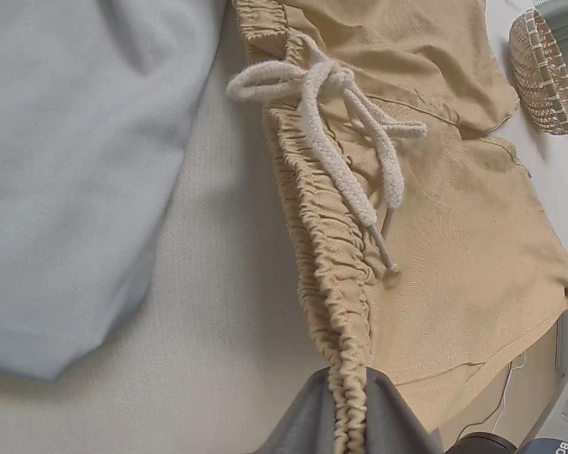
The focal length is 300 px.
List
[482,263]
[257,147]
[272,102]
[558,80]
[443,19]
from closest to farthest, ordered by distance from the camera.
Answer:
[272,102] < [257,147] < [482,263] < [443,19] < [558,80]

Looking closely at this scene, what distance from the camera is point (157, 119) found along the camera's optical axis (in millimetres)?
140

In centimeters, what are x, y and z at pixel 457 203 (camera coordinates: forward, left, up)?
(25.7, -16.9, 2.3)

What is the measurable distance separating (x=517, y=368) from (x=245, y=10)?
6.278ft

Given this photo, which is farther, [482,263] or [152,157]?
[482,263]

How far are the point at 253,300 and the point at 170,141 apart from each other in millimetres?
99

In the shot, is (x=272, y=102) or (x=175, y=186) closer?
(x=272, y=102)

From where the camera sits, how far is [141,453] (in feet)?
0.45

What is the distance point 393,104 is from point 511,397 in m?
1.84

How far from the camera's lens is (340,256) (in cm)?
9.8

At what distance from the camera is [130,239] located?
0.403 ft

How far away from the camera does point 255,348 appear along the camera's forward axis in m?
0.17

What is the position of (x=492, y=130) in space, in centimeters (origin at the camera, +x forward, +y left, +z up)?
(32.3, -27.6, 13.2)

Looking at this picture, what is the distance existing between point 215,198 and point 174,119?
48 millimetres

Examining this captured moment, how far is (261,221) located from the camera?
7.09 inches

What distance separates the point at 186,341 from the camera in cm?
15.5

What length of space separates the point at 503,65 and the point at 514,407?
71.68 inches

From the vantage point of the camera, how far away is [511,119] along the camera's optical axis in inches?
14.96

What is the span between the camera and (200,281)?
0.16 metres

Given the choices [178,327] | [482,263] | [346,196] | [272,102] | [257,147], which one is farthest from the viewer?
[482,263]

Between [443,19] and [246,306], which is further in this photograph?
[443,19]

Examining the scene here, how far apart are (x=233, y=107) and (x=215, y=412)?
0.18 meters

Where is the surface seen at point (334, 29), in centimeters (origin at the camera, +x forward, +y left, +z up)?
(18.1, -3.1, 13.9)
